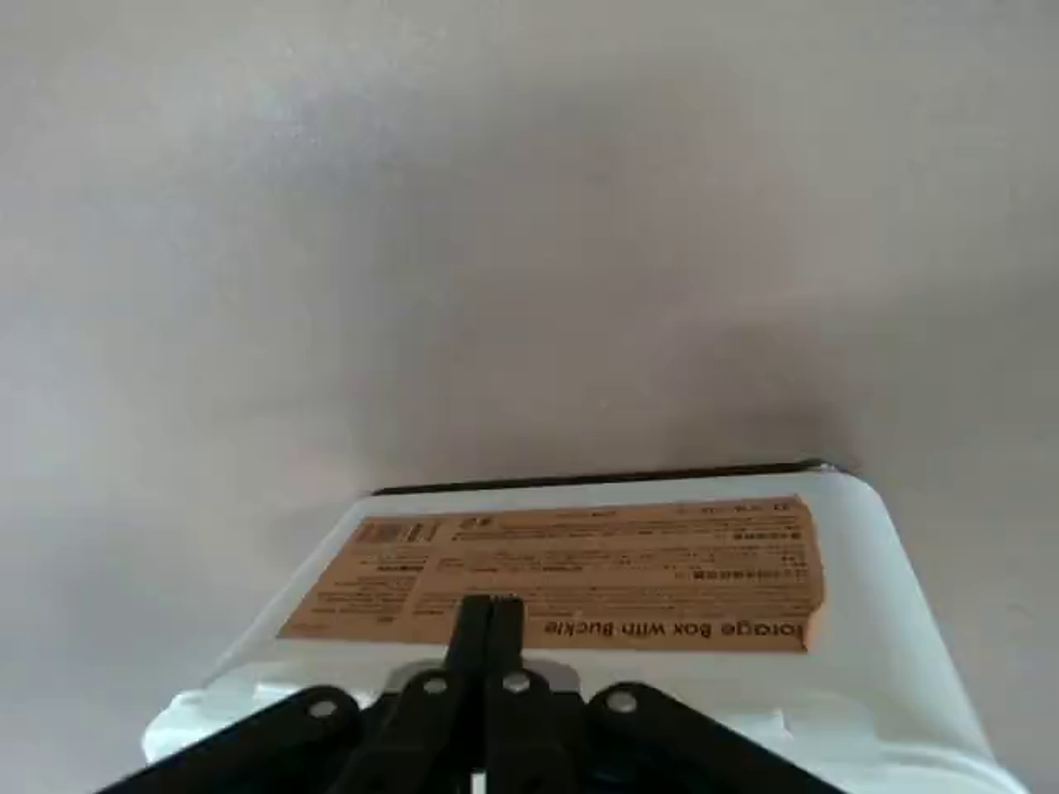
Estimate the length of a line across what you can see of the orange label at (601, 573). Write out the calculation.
Physical size ~ 15.2 cm
Edges: (323, 573), (821, 573)
Size in pixels = 821 - 323 = 498 px
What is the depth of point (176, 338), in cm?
24.9
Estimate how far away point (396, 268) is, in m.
0.213
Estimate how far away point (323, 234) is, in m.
0.212
